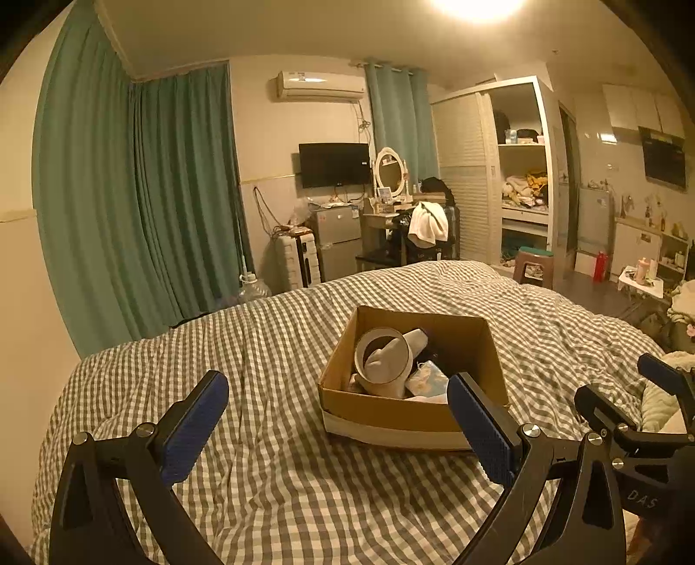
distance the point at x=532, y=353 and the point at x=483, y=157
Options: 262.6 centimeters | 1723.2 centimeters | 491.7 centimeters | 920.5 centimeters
262.6 centimeters
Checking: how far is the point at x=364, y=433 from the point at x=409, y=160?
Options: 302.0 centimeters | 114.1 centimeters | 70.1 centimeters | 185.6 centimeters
302.0 centimeters
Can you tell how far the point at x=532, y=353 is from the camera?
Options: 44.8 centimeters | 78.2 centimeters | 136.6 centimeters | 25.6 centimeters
44.8 centimeters
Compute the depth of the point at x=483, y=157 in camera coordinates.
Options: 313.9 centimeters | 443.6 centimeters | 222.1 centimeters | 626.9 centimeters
222.1 centimeters
